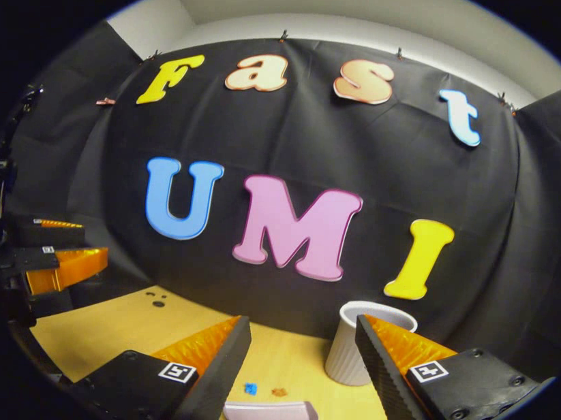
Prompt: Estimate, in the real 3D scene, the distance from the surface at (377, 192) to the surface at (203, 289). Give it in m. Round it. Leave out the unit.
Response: 0.73

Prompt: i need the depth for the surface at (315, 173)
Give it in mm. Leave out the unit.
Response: 637

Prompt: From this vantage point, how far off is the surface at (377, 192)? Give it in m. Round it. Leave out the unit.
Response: 0.60

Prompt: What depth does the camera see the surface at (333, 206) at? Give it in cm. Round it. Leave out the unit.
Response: 63

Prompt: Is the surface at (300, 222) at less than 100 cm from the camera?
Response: Yes.

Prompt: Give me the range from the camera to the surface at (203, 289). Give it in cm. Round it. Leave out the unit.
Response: 75

